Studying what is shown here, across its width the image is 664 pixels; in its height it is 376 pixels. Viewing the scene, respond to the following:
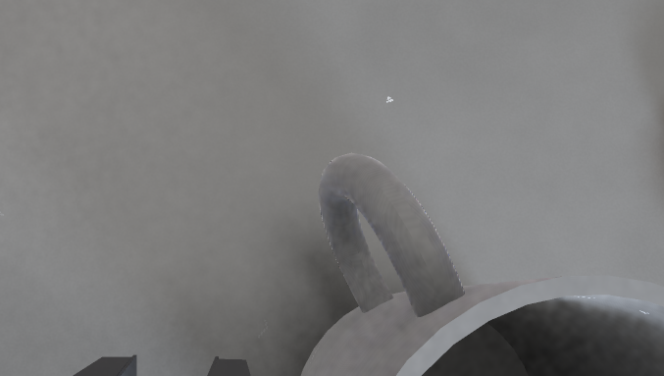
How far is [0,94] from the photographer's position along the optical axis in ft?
0.663

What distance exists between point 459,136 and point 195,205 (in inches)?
3.62

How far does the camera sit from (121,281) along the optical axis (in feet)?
0.642

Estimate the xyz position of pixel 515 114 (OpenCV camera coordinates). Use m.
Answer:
(0.064, -0.026, 0.221)

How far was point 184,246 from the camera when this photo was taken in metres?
0.200

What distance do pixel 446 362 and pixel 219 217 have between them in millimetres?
86

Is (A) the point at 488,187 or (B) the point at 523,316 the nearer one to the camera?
(B) the point at 523,316

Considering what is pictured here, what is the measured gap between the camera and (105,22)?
0.211 metres

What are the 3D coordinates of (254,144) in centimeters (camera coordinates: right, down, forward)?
(-2.6, -1.4, 20.9)

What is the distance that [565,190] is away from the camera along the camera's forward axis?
8.58 inches

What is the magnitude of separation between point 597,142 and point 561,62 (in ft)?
0.103

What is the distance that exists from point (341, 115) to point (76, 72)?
0.089 metres

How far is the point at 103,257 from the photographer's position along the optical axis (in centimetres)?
19.7

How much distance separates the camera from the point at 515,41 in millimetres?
226

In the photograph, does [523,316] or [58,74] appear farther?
[58,74]

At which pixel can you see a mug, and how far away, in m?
(513, 360), 0.201 m

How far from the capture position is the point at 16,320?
0.190 m
